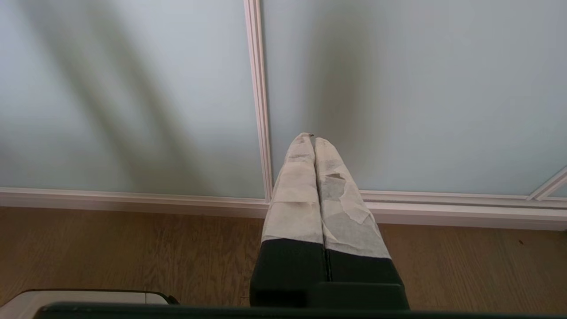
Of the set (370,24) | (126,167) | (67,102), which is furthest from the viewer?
(126,167)

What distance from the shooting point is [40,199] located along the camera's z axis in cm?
81.9

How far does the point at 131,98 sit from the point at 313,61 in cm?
33.7

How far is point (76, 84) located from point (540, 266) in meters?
1.18

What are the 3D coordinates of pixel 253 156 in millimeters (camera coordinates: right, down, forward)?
(-74, -12, 634)

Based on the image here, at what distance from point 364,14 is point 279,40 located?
0.403 ft

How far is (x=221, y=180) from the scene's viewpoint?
0.72 metres

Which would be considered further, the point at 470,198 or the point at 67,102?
the point at 470,198

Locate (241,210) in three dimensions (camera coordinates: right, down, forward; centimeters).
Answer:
(-13.0, 14.0, 81.4)

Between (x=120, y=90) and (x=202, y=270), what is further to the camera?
(x=202, y=270)

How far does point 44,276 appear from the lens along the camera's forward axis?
731 millimetres

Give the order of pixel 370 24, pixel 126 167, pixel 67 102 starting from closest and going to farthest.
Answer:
pixel 370 24
pixel 67 102
pixel 126 167

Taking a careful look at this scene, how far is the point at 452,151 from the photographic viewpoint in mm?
614

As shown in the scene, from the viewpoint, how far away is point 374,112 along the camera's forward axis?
524mm

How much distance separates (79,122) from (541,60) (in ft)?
2.76

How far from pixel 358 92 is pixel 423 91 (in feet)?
0.37

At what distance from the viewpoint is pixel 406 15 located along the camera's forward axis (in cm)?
38.5

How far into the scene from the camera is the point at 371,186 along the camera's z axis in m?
0.72

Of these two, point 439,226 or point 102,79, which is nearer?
point 102,79

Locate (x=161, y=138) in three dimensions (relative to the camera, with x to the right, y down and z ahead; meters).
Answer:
(-0.267, -0.049, 0.601)

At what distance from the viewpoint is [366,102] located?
0.51 metres

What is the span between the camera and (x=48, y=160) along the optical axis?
68.2cm

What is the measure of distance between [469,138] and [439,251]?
14.51 inches
